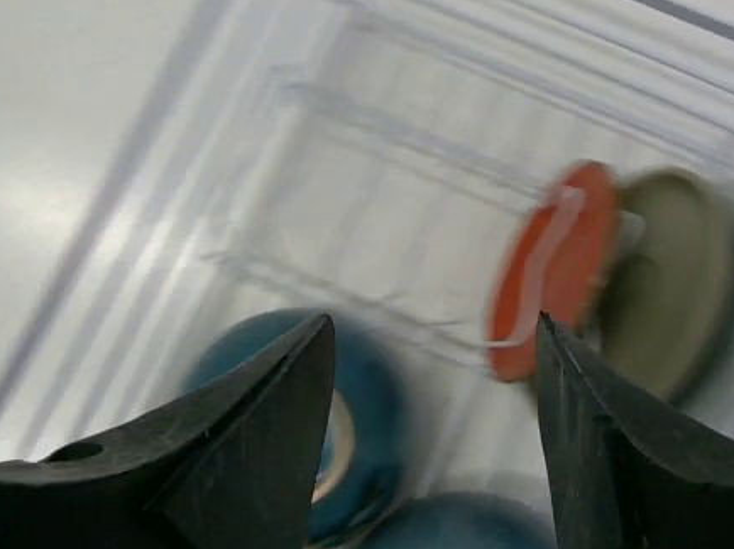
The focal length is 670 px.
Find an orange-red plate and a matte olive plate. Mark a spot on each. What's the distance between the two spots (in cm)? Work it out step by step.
Orange-red plate: pixel (575, 266), depth ≈ 31.1 cm
Matte olive plate: pixel (667, 299), depth ≈ 29.6 cm
Difference across the image ≈ 4.1 cm
Depth difference = 31.1 − 29.6 = 1.5 cm
Total distance = √(difference across the image² + depth difference²) = √(4.1² + 1.5²) = 4.4 cm
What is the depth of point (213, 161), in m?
0.396
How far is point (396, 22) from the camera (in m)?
0.422
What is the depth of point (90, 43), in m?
0.405
